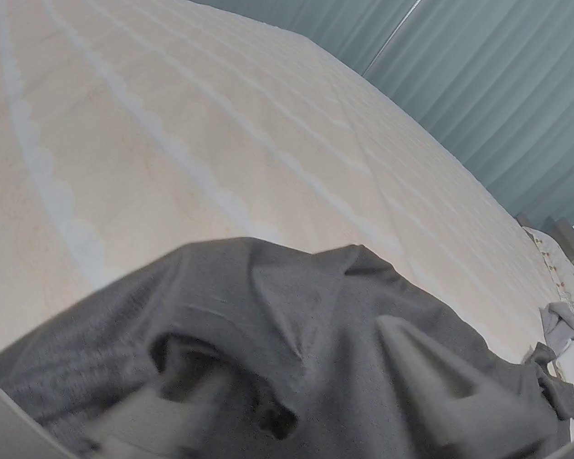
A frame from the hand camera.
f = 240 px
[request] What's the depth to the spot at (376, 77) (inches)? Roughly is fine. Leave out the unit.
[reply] 42
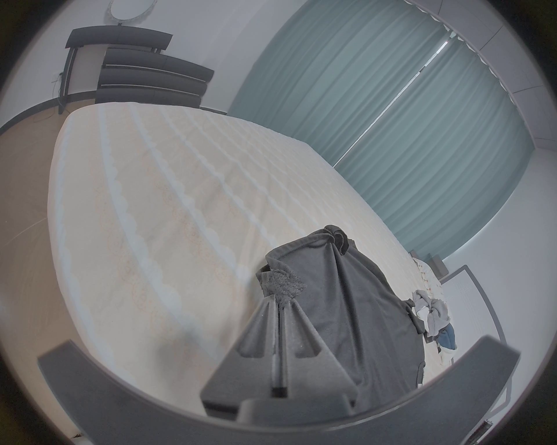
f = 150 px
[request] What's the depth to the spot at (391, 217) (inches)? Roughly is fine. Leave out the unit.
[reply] 53
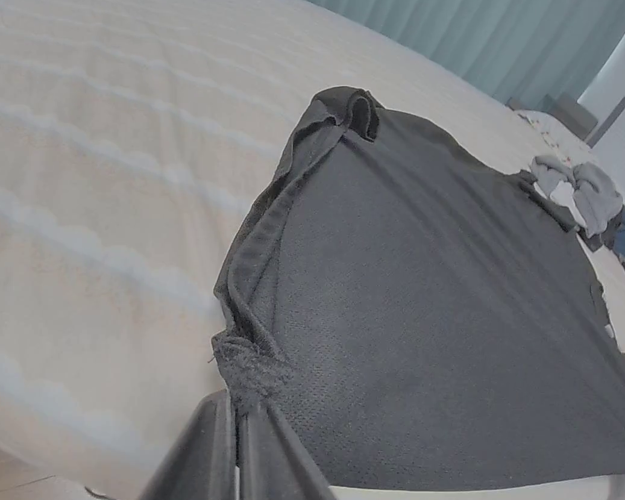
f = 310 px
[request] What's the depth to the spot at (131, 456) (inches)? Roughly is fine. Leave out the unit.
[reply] 4
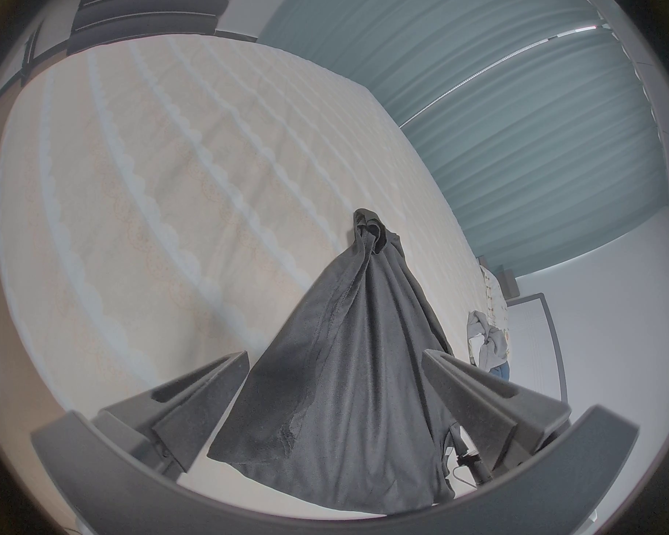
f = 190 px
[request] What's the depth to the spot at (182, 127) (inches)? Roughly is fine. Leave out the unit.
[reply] 5
